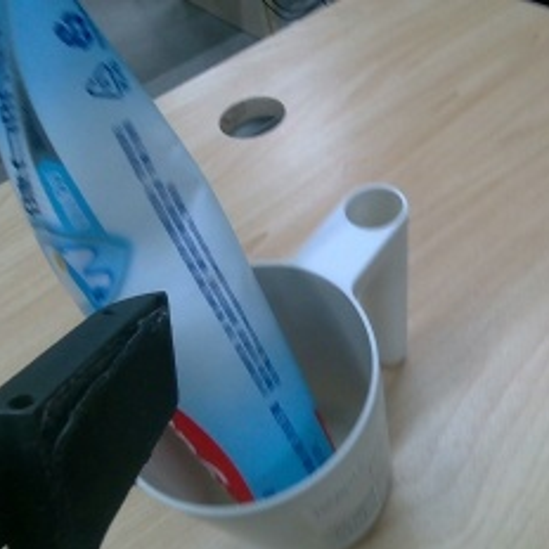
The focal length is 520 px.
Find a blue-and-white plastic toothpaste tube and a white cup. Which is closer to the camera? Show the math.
Blue-and-white plastic toothpaste tube: at (133, 233), depth: about 12.5 cm
White cup: at (337, 289), depth: about 15.3 cm
Comparison: 12.5 < 15.3
Closer: blue-and-white plastic toothpaste tube
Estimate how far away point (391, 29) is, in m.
0.434
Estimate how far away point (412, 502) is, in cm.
20.8
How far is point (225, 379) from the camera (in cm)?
14.4
